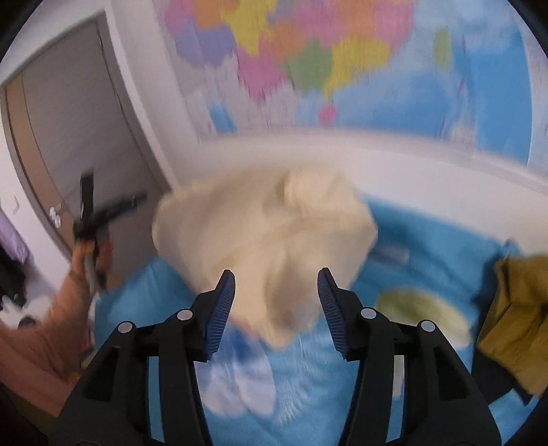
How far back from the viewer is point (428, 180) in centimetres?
20.5

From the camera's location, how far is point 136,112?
0.920m

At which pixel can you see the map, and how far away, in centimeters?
[360, 69], 18.0 centimeters

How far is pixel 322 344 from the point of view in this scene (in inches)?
7.97

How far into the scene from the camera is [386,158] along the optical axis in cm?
23.7

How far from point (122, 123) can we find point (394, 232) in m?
1.364

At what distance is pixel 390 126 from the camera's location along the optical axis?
0.204 m

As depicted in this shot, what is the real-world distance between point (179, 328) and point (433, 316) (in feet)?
0.791

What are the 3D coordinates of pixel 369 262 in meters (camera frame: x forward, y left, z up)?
(0.258, -0.125, -0.055)

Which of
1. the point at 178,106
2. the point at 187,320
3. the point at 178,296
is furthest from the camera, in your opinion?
the point at 178,106

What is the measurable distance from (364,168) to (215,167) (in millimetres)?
540

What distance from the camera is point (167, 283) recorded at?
36.5 cm

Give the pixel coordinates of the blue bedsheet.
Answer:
(428,261)

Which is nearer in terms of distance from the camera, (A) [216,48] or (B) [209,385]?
(B) [209,385]

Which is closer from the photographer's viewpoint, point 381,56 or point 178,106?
point 381,56

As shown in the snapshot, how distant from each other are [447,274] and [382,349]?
0.754ft

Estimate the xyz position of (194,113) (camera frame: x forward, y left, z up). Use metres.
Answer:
(0.529, 0.236, 0.313)

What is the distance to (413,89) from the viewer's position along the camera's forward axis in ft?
0.495

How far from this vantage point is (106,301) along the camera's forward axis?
0.357 m

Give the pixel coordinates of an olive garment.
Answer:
(514, 316)
